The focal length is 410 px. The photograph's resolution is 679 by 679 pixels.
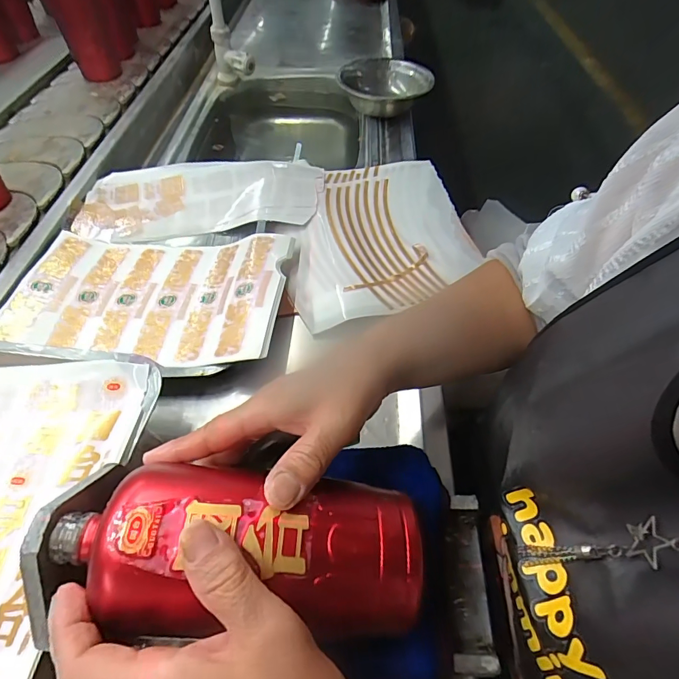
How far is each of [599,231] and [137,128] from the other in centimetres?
75.6

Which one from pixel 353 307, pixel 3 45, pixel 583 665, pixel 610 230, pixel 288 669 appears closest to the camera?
pixel 288 669

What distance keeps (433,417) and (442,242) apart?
0.214m

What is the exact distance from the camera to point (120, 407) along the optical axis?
339 millimetres

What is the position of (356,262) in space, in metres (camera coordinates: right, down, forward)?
(0.020, -0.091, 0.490)

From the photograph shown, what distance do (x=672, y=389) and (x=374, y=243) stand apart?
39.7 cm

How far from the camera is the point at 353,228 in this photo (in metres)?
0.534

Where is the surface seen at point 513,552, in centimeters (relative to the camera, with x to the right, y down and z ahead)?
(10.1, 12.3, 24.0)

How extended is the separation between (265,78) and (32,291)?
69.4 cm

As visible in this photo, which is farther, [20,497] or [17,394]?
[17,394]

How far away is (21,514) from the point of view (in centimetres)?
29.6

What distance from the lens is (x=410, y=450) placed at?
1.027 ft

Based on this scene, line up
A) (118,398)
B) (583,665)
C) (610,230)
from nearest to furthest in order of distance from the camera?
1. (583,665)
2. (610,230)
3. (118,398)

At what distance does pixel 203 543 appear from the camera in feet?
0.607

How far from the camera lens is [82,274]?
502 mm

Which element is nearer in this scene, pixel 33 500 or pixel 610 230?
pixel 610 230

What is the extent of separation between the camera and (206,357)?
0.406 meters

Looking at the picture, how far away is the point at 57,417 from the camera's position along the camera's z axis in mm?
342

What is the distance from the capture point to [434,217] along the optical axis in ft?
1.742

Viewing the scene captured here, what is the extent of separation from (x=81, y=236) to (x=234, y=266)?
0.226m

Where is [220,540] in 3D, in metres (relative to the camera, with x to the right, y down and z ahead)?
(-0.054, 0.091, 0.188)

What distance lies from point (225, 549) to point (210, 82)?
976mm

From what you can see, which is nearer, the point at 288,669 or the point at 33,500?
the point at 288,669
